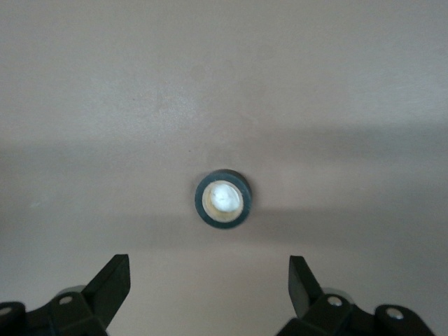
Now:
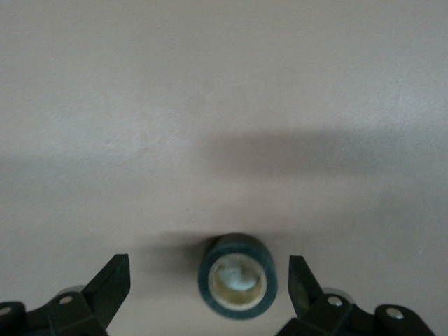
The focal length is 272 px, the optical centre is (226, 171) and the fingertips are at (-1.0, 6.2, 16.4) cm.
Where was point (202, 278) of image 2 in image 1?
[198, 198]
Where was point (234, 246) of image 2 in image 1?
[221, 175]
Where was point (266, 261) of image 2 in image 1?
[244, 187]
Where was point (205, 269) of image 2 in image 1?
[200, 191]
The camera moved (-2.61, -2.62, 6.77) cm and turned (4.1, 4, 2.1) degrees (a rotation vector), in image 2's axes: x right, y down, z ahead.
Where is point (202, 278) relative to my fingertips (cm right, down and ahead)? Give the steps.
Match in image 1: (198, 198)
Lens distortion: small
With the camera's turn undone = (198, 198) rotated by (-4.1, -4, -2.1) degrees = (180, 220)
Shift in y = 220 − 278 = -58 px
Pixels from centre = 220 − 171 = 49 px
Depth = (focal length × move down − pixels from centre × move ahead) ÷ shift = (272 × (-2.62) − 49 × 6.77) ÷ (-58) = (-712.64 − 331.73) ÷ (-58) = -1044.37 ÷ (-58) = 18.0 cm
Right of the camera = (x − centre x) × depth ÷ focal length = (202 − 226) × 18.0 ÷ 272 = -1.6 cm
Down from the camera = (y − centre y) × depth ÷ focal length = (278 − 171) × 18.0 ÷ 272 = 7.1 cm
Offset = (right, down, depth) − fingertips = (-1.6, 7.1, 18.0) − (-1.0, 6.2, 16.4) = (-0.6, 0.9, 1.6) cm
Is that point where the fingertips would close? maybe
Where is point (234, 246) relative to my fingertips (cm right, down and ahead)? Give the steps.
Match in image 1: (221, 175)
Lens distortion: small
With the camera's turn undone = (221, 175) rotated by (-4.1, -4, -2.1) degrees = (202, 195)
Shift in y = 195 − 246 = -51 px
Pixels from centre = 195 − 171 = 24 px
Depth = (focal length × move down − pixels from centre × move ahead) ÷ shift = (272 × (-2.62) − 24 × 6.77) ÷ (-51) = (-712.64 − 162.48) ÷ (-51) = -875.12 ÷ (-51) = 17.2 cm
Right of the camera = (x − centre x) × depth ÷ focal length = (234 − 226) × 17.2 ÷ 272 = 0.5 cm
Down from the camera = (y − centre y) × depth ÷ focal length = (246 − 171) × 17.2 ÷ 272 = 4.7 cm
Offset = (right, down, depth) − fingertips = (0.5, 4.7, 17.2) − (-1.0, 6.2, 16.4) = (1.5, -1.5, 0.8) cm
Is that point where the fingertips would close? maybe
